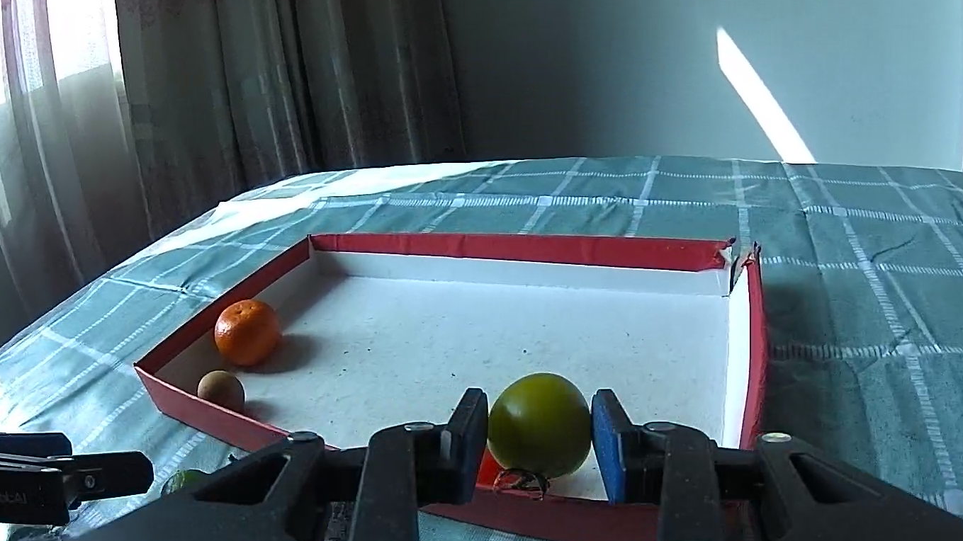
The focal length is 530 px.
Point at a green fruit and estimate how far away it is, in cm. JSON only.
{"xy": [542, 418], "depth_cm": 13.5}
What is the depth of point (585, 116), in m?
1.209
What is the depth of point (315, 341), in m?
0.314
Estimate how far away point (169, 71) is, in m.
0.786
